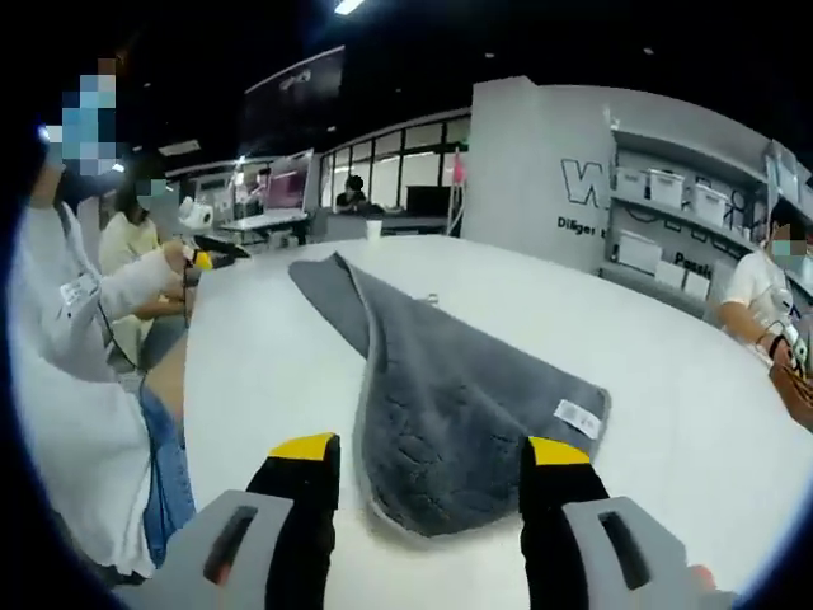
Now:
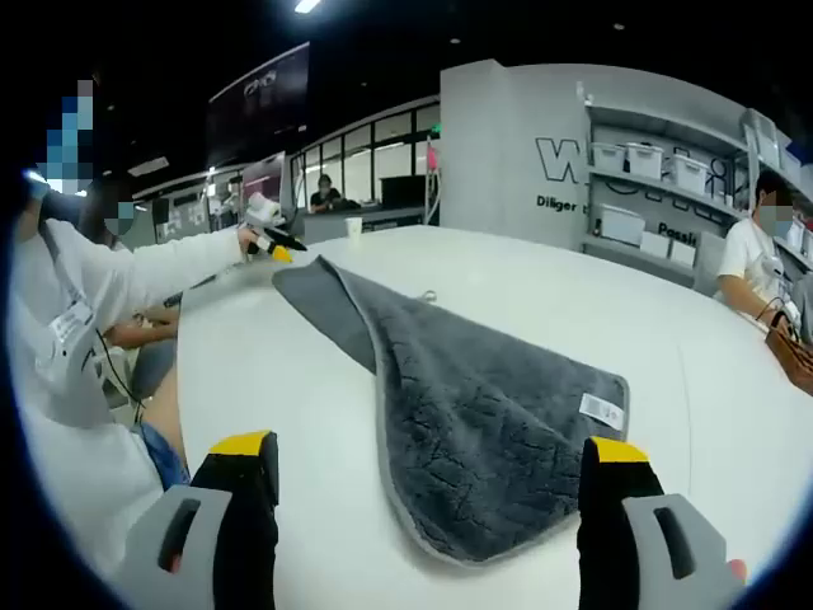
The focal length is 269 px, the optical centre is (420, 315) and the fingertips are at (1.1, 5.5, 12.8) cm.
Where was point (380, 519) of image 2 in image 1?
[343, 484]
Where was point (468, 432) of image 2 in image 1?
[439, 416]
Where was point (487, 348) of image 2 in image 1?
[475, 349]
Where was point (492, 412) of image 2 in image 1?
[464, 401]
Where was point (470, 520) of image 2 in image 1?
[425, 495]
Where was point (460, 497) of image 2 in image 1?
[419, 472]
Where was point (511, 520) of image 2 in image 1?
[463, 504]
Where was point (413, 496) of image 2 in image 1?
[376, 466]
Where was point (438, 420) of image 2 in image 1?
[413, 402]
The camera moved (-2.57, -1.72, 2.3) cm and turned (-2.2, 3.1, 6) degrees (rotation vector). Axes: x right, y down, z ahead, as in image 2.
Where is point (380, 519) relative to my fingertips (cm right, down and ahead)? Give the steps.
Match in image 1: (343, 484)
Lens distortion: too large to triangulate
Estimated depth ≈ 14.5 cm
Right of the camera ≈ -2.8 cm
Down from the camera ≈ 14.1 cm
From the fingertips = (right, down, depth) - fingertips = (-2.8, 14.1, 14.5) - (1.1, 5.5, 12.8) = (-3.9, 8.6, 1.7) cm
Between the fingers? no
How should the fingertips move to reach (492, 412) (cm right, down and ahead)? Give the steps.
Match in image 1: (464, 401)
Lens distortion: small
With the camera's turn undone = (464, 401) rotated by (2.2, -3.1, -6) degrees = (457, 385)
Disparity in x = 457 - 492 = -35 px
Pixels from centre = 457 - 420 = 37 px
Depth = (focal length * move right - pixels from centre * move ahead) / disparity = (269 * (-2.57) - 37 * 2.3) / (-35) = (-691.33 - 85.1) / (-35) = -776.43 / (-35) = 22.2 cm
Right of the camera ≈ 6.3 cm
Down from the camera ≈ 8.6 cm
From the fingertips = (right, down, depth) - fingertips = (6.3, 8.6, 22.2) - (1.1, 5.5, 12.8) = (5.2, 3.1, 9.4) cm
Between the fingers? no
